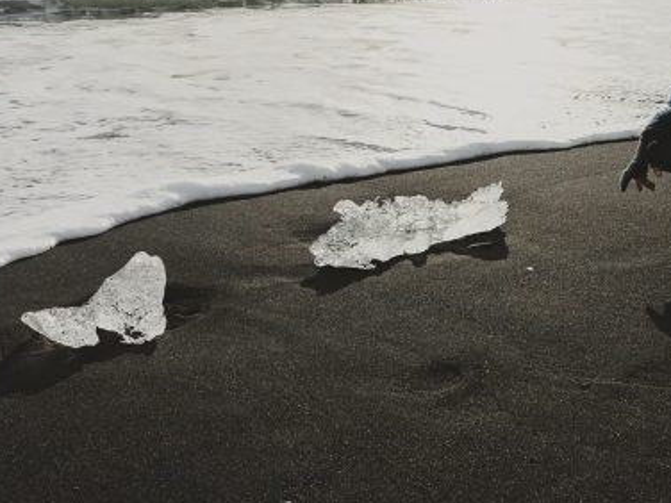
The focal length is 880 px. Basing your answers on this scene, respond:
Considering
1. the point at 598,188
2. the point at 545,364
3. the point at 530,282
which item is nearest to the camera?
the point at 545,364

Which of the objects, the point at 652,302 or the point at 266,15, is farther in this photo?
the point at 266,15

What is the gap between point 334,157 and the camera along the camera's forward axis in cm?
481

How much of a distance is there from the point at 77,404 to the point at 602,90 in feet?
17.1

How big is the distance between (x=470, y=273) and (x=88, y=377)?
4.34ft

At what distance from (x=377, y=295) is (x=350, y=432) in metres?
0.86

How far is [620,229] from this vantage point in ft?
11.7

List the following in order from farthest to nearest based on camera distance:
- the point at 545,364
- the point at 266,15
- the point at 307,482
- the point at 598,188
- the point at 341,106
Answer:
the point at 266,15 > the point at 341,106 > the point at 598,188 > the point at 545,364 > the point at 307,482

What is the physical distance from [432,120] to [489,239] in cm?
228

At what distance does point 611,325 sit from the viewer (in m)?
2.72

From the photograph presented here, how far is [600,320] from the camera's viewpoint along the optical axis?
2.77 meters

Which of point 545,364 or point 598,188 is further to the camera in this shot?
point 598,188

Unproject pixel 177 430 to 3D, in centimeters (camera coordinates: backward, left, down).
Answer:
(-237, 40, 46)

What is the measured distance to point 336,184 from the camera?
4415 millimetres

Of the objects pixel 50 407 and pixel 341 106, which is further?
pixel 341 106

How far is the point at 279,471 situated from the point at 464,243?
1.58 metres

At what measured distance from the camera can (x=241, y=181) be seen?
439cm

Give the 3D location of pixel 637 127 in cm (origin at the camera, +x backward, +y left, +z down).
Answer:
(-530, -188, -77)

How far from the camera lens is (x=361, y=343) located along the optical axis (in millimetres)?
2743

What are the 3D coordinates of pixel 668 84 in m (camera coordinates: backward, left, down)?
(-6.82, -2.69, -1.35)

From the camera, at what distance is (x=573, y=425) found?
2.21 metres

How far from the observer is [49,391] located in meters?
2.61

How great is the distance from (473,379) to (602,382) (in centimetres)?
36
